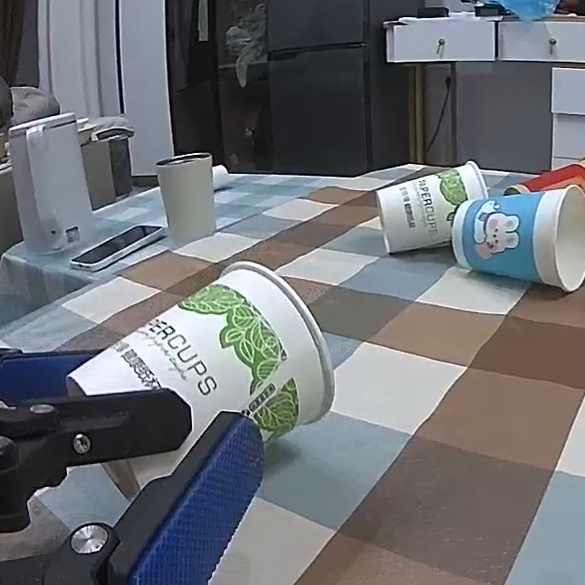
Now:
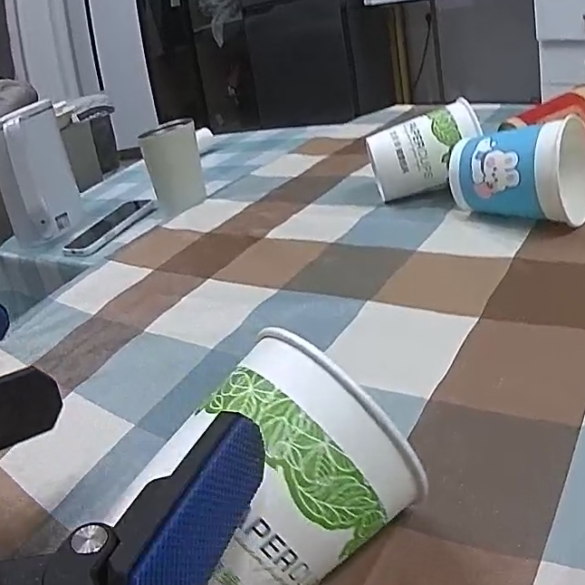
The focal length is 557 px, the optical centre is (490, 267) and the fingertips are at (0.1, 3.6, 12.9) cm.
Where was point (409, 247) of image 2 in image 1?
[408, 297]
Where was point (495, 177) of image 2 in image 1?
[496, 239]
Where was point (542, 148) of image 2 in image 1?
[543, 214]
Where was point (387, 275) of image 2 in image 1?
[384, 321]
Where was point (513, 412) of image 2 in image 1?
[491, 453]
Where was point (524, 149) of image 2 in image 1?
[526, 214]
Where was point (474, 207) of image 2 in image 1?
[474, 266]
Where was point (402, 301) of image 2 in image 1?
[396, 345]
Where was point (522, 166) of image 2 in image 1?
[523, 229]
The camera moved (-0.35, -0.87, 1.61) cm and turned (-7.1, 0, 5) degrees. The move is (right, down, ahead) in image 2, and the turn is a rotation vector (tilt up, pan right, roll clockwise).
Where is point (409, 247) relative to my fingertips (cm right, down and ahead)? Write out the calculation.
In image 1: (408, 297)
Lens distortion: small
With the camera's turn undone = (408, 297) rotated by (7.1, 0, -5) degrees = (408, 235)
Shift in y = 235 − 247 = -12 px
Pixels from centre = 235 − 267 = -32 px
Depth = (focal length × move down − pixels from centre × move ahead) ÷ shift = (557 × (-0.87) − (-32) × 1.61) ÷ (-12) = (-484.59 − (-51.52)) ÷ (-12) = -433.07 ÷ (-12) = 36.1 cm
Right of the camera = (x − centre x) × depth ÷ focal length = (409 − 490) × 36.1 ÷ 557 = -5.2 cm
Down from the camera = (y − centre y) × depth ÷ focal length = (247 − 267) × 36.1 ÷ 557 = -1.3 cm
From the fingertips = (right, down, depth) − fingertips = (-5.2, -1.3, 36.1) − (0.1, 3.6, 12.9) = (-5.3, -4.9, 23.2) cm
Would closing now pinch that exact spot? no
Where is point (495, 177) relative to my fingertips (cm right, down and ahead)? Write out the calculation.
In image 1: (496, 239)
Lens distortion: small
With the camera's turn undone = (496, 239) rotated by (7.1, 0, -5) degrees = (491, 169)
Shift in y = 169 − 177 = -8 px, too small to triangulate
Estimated depth ≈ 36.1 cm
Right of the camera = (x − centre x) × depth ÷ focal length = (495 − 490) × 36.1 ÷ 557 = 0.3 cm
Down from the camera = (y − centre y) × depth ÷ focal length = (177 − 267) × 36.1 ÷ 557 = -5.8 cm
From the fingertips = (right, down, depth) − fingertips = (0.3, -5.8, 36.1) − (0.1, 3.6, 12.9) = (0.2, -9.4, 23.2) cm
Would closing now pinch that exact spot? no
